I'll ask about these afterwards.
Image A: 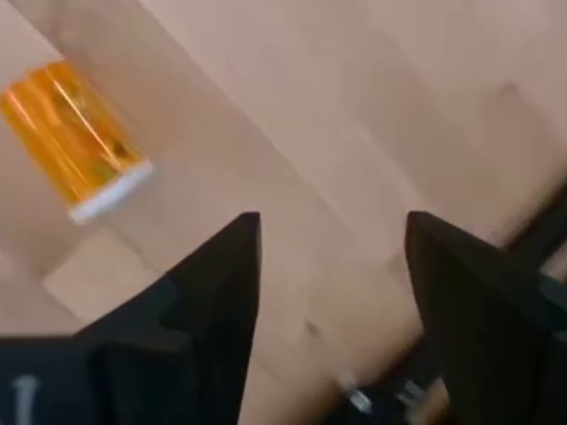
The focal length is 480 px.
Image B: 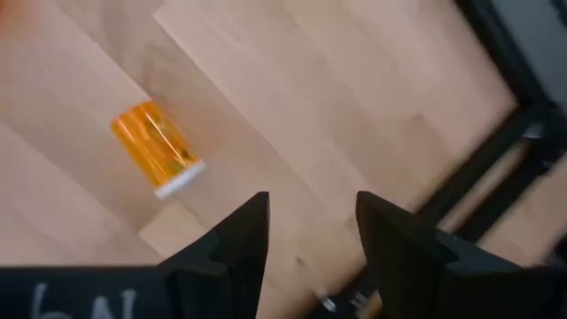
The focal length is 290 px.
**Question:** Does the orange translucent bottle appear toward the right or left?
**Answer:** Left.

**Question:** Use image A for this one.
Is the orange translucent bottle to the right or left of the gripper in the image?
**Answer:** Left.

